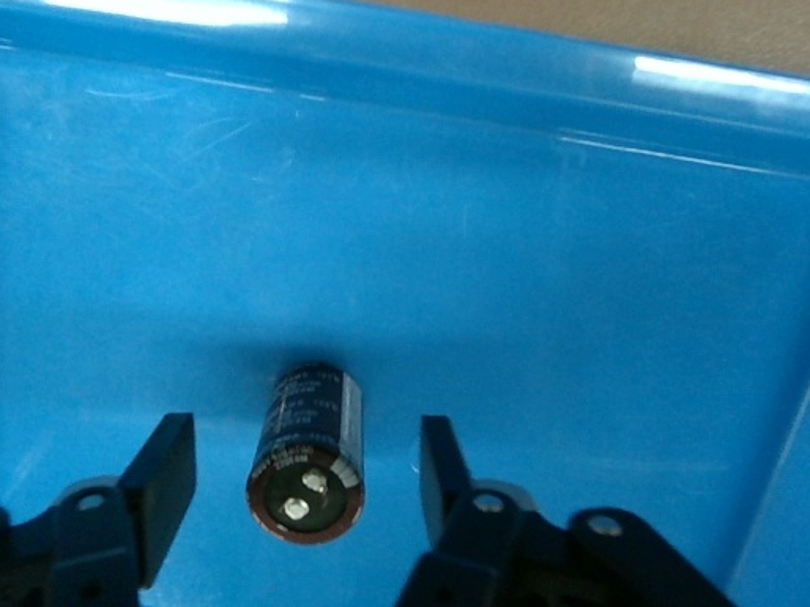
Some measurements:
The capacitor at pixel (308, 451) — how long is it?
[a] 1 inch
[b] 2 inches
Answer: b
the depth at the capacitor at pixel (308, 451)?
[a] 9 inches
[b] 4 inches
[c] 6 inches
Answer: c
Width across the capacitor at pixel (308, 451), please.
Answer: 1 inch.
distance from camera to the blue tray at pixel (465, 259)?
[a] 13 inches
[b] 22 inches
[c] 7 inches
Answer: c
